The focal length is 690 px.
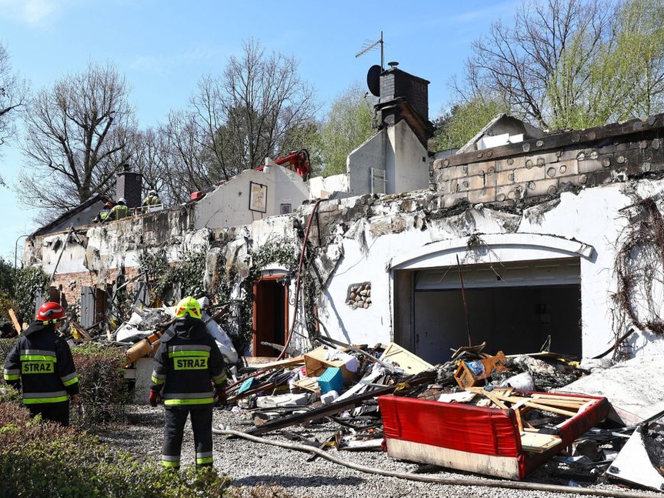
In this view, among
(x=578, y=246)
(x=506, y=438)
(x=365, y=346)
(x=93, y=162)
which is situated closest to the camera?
(x=506, y=438)

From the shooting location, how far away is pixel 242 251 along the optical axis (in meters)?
15.5

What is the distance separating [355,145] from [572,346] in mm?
18082

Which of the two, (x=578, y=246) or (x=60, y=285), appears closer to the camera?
(x=578, y=246)

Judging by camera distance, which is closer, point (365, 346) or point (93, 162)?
point (365, 346)

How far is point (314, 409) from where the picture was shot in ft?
30.2

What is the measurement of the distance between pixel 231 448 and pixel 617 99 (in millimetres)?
22195

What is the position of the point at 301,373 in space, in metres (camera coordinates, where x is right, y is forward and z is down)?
(-0.52, 11.93, 2.16)

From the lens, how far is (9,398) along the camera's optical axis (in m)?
8.60

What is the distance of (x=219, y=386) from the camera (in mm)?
6658

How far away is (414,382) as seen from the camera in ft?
33.1

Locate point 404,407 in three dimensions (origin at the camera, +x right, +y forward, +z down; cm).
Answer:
(75, 712, 165)

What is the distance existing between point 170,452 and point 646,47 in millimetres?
24528

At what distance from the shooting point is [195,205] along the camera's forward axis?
17.3 meters

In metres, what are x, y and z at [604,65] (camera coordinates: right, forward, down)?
(10.09, 25.44, -6.81)

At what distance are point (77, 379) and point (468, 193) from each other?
23.3 ft

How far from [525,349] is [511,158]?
8.72 meters

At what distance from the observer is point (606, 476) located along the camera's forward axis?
6.23m

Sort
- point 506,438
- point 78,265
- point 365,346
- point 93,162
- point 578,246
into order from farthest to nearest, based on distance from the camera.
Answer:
1. point 93,162
2. point 78,265
3. point 365,346
4. point 578,246
5. point 506,438

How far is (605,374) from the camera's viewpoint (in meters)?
8.24

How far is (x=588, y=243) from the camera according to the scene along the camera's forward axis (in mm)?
10228

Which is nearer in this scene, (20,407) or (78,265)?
(20,407)

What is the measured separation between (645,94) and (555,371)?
749 inches
